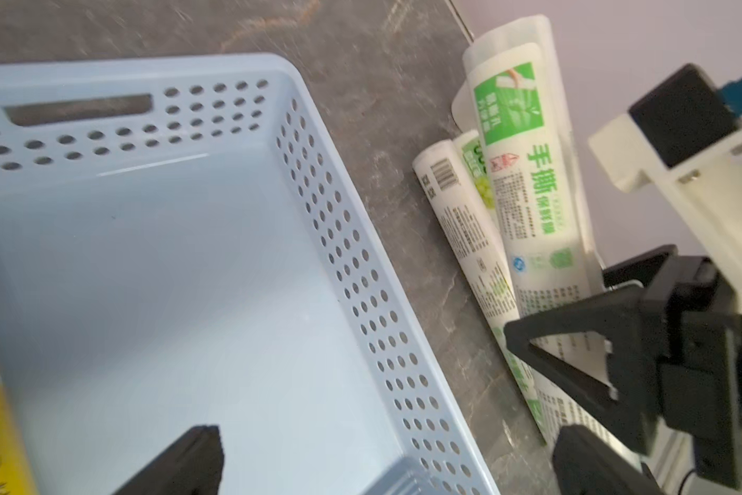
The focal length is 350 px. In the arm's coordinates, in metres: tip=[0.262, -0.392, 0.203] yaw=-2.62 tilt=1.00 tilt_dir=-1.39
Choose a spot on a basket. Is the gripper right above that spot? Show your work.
Basket: pixel (178, 287)
Going straight down, the gripper lands at: (256, 432)
Offset right in the image ≈ -0.066 m
Offset up in the image ≈ 0.086 m
Image right, in the arm's axes = (cos(yaw), sin(yaw)) = (cos(-2.62), sin(-2.62)) = (-0.867, -0.498)
Image up, in the arm's axes = (-sin(yaw), cos(yaw)) = (0.498, -0.867)
Move = offset right · image right + offset up · image up = -0.066 · (-0.867, -0.498) + 0.086 · (0.498, -0.867) = (0.100, -0.042) m
Goal = tip + move = (0.262, -0.392) + (0.100, -0.042) = (0.362, -0.434) m
Length of the move = √(0.100² + (-0.042)²) = 0.108 m
Lined up (within 0.02 m)? 0.108 ≥ 0.02, so no
